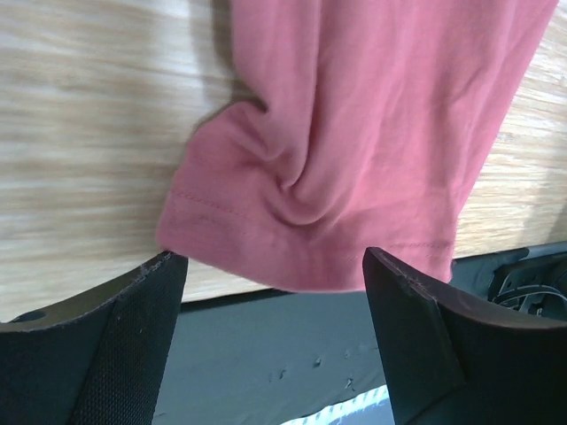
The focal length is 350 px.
Looking at the gripper, is the red cloth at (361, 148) off to its left or its right? Answer in JSON.
Answer:
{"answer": "right"}
What depth would a depth sensor at the camera report for the red cloth in centimetres? Answer in JSON.
Answer:
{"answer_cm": 14.9}
